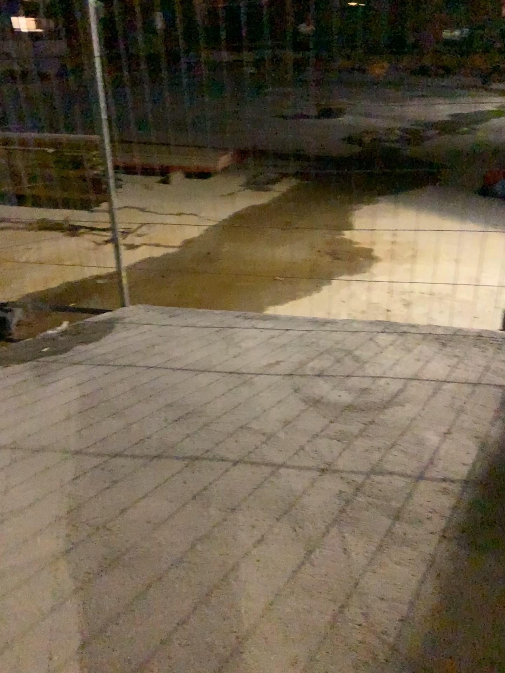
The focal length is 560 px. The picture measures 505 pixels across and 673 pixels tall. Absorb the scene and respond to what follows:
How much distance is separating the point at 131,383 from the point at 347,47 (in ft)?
6.02

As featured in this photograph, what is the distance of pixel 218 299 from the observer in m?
3.97

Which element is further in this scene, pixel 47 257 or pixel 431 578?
pixel 47 257

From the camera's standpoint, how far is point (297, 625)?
57.9 inches

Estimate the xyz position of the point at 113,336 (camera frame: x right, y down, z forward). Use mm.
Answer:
(-763, 41, 3086)

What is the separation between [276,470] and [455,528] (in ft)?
2.04

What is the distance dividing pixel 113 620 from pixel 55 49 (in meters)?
2.60

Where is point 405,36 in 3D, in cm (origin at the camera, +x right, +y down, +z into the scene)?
(68, -130, 248)

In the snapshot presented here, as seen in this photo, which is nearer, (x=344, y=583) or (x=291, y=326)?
(x=344, y=583)

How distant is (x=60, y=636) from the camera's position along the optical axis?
1.51 m

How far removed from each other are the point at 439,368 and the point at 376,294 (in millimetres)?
1367

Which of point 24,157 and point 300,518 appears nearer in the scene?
point 300,518

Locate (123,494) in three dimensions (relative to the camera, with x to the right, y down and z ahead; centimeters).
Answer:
(-45, 58, 196)

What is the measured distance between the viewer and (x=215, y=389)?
2.53m

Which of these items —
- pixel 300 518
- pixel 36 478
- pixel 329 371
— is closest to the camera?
pixel 300 518

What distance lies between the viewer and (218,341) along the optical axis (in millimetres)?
2939

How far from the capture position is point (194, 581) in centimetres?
162

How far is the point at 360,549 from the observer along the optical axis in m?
1.67

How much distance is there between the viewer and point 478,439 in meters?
2.07

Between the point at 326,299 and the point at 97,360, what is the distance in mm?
1665

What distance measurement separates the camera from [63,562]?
172cm

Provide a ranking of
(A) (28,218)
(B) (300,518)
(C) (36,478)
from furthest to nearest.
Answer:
(A) (28,218)
(C) (36,478)
(B) (300,518)

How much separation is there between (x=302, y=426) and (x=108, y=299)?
2.08 metres
